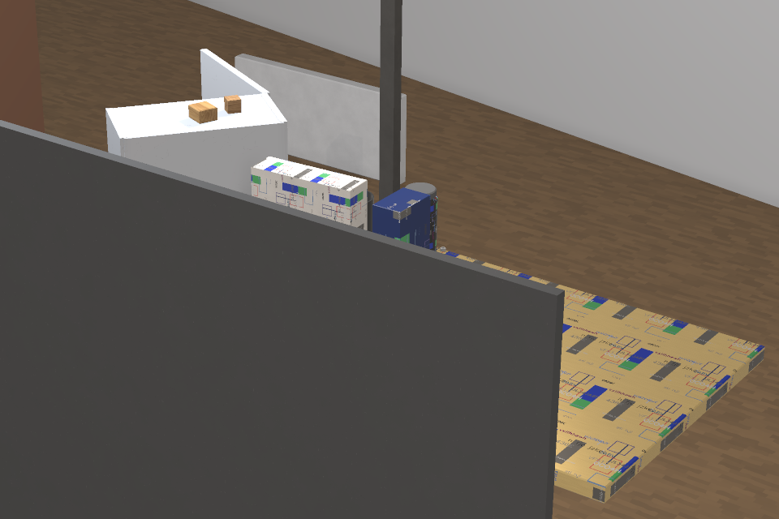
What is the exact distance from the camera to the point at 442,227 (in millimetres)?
5853

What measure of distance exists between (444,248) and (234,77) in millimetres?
515

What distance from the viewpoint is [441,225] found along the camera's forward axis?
5.870 metres

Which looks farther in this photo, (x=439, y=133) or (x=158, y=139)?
(x=439, y=133)

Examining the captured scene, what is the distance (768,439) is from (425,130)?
2297 mm

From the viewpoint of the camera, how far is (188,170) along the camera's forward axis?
128.36 inches

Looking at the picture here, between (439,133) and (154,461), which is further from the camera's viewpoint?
(439,133)

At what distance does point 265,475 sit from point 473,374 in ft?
1.585

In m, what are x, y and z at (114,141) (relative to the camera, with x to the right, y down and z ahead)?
(-0.487, -0.209, 3.267)

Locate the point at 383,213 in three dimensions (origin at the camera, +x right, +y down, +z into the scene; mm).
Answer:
(-11, -82, 3293)

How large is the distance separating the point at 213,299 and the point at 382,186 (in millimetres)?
2374

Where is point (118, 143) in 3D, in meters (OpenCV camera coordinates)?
(-0.473, -0.202, 3.221)

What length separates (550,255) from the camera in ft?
18.613

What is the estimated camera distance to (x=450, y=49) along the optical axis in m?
6.911

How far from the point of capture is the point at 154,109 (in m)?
3.329

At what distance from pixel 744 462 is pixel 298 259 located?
221.3 cm

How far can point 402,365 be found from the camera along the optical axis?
2.632 meters

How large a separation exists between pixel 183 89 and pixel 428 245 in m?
3.749

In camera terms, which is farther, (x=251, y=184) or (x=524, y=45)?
(x=524, y=45)

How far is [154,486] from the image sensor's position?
305.5cm

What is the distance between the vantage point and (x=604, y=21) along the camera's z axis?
6.326m
